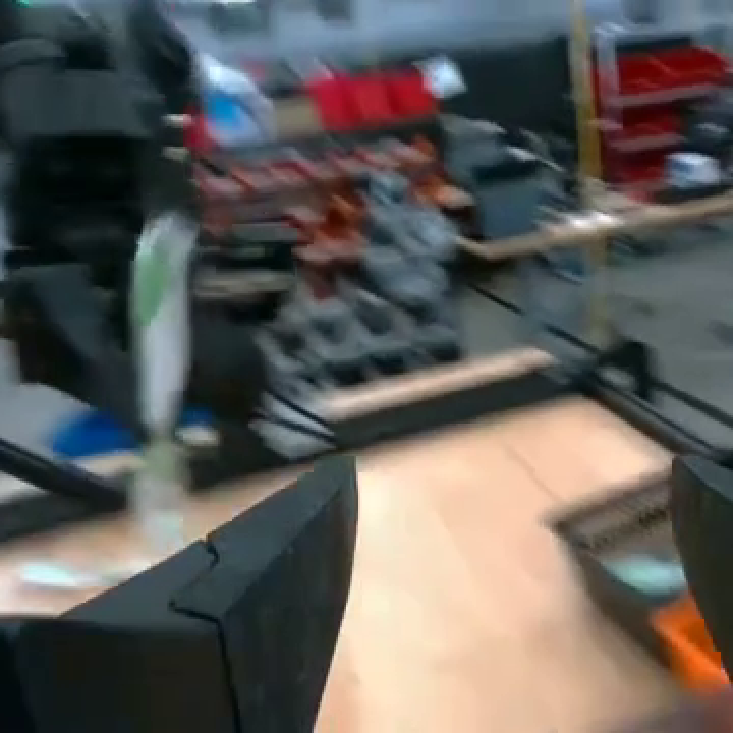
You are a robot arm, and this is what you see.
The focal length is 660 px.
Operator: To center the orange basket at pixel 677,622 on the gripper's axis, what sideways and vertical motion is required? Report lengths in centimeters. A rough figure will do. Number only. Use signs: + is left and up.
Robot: [-10, -16]
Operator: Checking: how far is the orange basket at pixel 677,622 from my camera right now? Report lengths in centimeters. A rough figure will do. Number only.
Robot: 31
